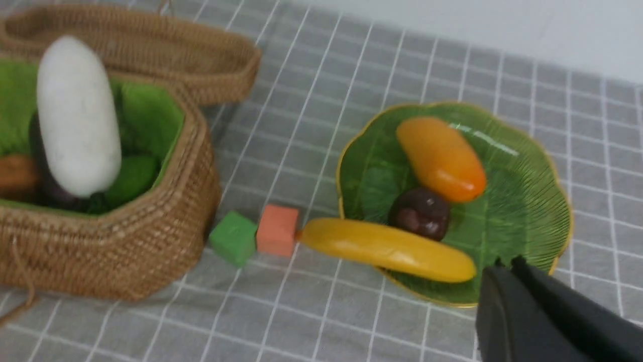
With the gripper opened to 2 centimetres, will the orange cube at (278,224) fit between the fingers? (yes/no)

No

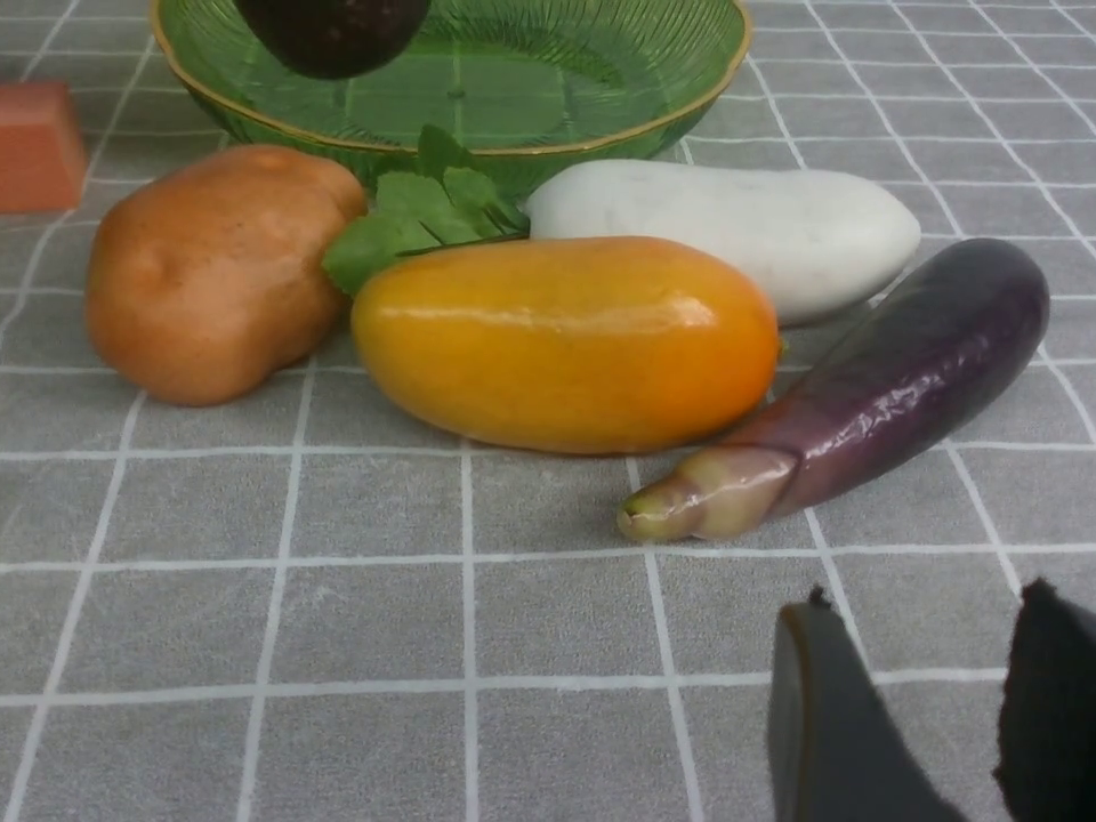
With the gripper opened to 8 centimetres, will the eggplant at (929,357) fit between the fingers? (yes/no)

Yes

